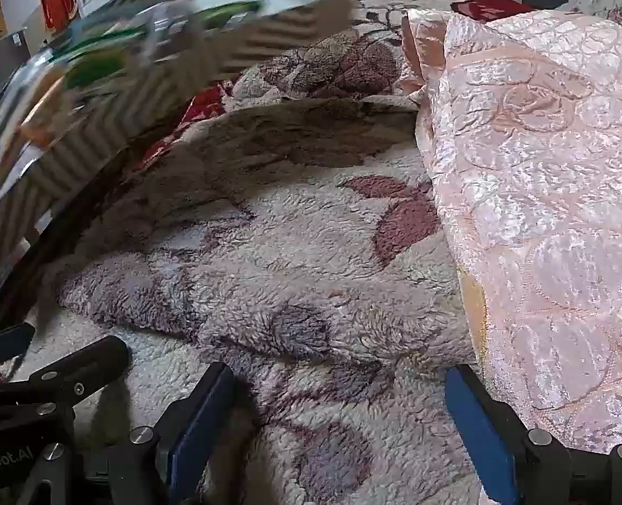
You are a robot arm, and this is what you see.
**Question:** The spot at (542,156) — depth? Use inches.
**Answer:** That's 4.7 in.

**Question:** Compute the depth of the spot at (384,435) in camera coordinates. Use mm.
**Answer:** Maybe 93 mm.

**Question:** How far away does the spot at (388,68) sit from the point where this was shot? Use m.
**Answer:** The camera is 0.344 m from the spot at (388,68).

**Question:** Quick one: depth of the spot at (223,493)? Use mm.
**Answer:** About 84 mm from the camera.

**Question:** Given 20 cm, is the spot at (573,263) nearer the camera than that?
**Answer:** yep

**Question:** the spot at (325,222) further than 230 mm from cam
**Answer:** nope

